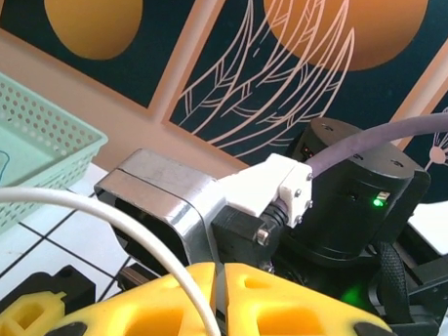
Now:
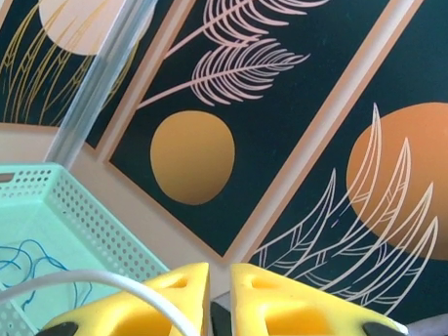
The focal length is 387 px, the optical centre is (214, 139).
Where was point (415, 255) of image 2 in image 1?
[334, 70]
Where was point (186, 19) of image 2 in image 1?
out of view
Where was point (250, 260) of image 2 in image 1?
[175, 107]
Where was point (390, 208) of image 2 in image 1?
[309, 26]
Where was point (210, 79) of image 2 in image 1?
out of view
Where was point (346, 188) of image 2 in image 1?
[265, 11]
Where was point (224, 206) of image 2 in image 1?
[140, 54]
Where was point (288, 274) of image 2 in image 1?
[216, 112]
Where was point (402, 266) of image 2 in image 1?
[323, 82]
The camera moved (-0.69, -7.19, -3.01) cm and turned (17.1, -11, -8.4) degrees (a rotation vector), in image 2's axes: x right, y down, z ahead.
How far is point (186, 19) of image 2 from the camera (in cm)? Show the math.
In image 1: out of view, so can't triangulate
Depth: about 73.6 cm
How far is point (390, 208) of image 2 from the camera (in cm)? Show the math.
In image 1: (309, 26)
Lens distortion: small
Corrected for the turn = (309, 26) rotated by (-17.1, 11, 8.4) degrees = (396, 162)
Shift in y = 162 - 208 = -46 px
Pixels from centre = 162 - 139 = 23 px
Depth = (focal length * move down - pixels from centre * move ahead) / shift = (387 * (-7.19) - 23 * (-3.01)) / (-46) = (-2782.53 - (-69.23)) / (-46) = -2713.3 / (-46) = 59.0 cm
